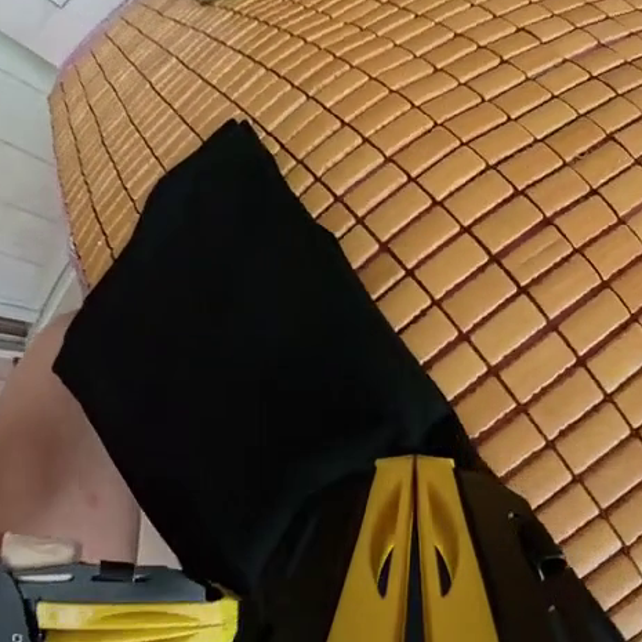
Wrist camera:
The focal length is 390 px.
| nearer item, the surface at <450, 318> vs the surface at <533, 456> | the surface at <533, 456> |
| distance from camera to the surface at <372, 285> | 8.1 inches |
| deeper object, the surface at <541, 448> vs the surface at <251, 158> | the surface at <251, 158> |
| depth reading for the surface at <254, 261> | 9.4 inches |
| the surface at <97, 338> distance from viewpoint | 11.3 inches |
